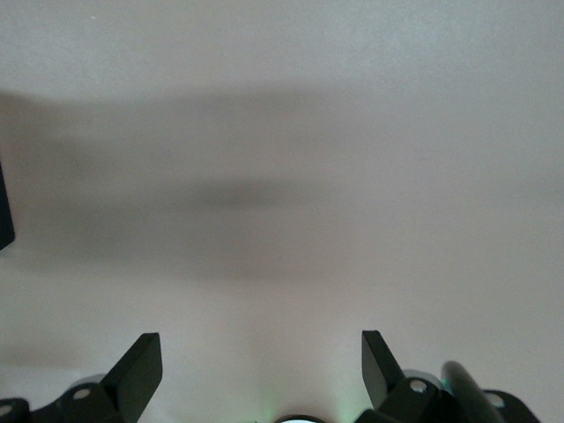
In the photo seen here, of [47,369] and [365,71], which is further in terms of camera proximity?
[47,369]

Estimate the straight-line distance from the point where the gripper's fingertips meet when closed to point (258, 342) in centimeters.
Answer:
44.8

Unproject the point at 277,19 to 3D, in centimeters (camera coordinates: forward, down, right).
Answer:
(38.5, -22.0, -0.8)

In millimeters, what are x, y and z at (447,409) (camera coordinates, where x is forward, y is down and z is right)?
(103, 60, 50)

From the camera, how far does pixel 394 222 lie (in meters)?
0.47

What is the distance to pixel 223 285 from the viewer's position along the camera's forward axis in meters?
0.54

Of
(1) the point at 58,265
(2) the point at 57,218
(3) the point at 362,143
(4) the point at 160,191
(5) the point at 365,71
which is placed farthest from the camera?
(1) the point at 58,265

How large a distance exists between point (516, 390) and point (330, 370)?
0.999 feet

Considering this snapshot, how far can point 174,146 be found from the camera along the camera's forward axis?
0.46m

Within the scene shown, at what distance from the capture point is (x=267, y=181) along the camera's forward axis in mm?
464

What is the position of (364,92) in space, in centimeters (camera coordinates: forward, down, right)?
(40.4, -14.4, 9.5)

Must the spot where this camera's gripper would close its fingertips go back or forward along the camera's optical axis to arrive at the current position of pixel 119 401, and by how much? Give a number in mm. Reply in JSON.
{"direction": "back", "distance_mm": 51}

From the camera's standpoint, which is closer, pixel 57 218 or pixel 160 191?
pixel 160 191

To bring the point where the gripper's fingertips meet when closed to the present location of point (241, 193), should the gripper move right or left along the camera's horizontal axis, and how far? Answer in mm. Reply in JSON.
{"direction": "left", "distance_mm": 48}

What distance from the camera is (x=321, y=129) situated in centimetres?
42.8

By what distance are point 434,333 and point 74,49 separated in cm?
64.5

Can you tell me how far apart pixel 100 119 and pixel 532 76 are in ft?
1.75

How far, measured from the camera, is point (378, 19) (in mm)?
373

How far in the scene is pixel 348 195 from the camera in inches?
18.02

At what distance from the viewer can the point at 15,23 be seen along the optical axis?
0.42m

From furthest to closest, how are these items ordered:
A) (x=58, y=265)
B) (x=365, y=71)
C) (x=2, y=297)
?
(x=2, y=297), (x=58, y=265), (x=365, y=71)

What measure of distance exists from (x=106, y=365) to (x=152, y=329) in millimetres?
153

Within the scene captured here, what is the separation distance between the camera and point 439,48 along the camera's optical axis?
37.7 centimetres

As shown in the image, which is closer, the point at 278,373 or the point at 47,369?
the point at 278,373

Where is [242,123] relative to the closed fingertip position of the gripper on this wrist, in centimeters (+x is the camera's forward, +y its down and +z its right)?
(27.3, -17.4, -4.2)

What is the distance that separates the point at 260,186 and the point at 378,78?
0.20 meters
